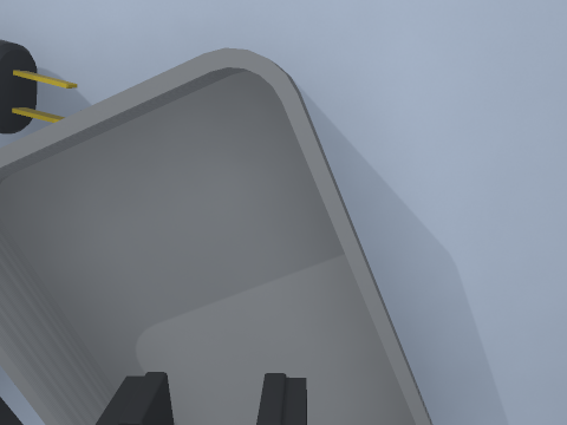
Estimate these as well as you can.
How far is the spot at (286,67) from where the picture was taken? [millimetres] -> 145
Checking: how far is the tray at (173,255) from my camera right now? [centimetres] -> 16.8
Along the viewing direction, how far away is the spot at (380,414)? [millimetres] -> 186
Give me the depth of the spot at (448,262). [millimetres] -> 164
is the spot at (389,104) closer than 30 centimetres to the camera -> Yep
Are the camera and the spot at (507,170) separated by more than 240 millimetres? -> Nope
